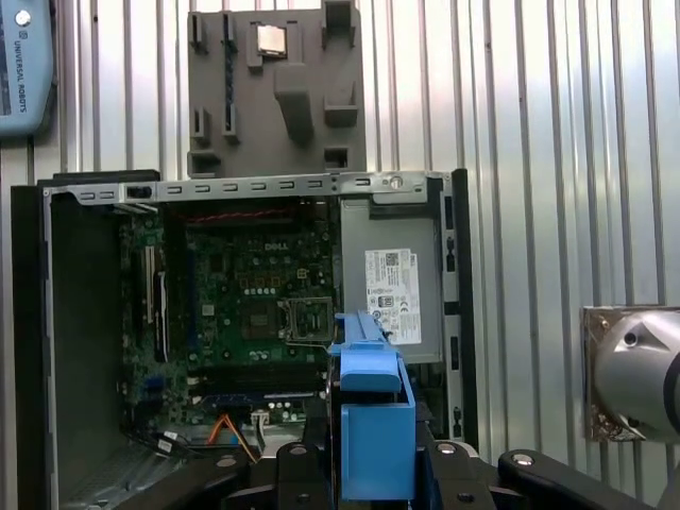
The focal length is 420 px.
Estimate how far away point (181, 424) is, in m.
0.476
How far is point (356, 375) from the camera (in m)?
0.125
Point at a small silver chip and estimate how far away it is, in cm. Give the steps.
Location: (270, 36)
Edges: (272, 26), (272, 55)
Size in pixels = 55 - 26 = 29 px
Actual size ≈ 3.5 cm
Distance from the camera = focal length * actual size / size in pixels = 420 * 3.5 / 29 = 50.7 cm
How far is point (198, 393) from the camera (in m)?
0.466
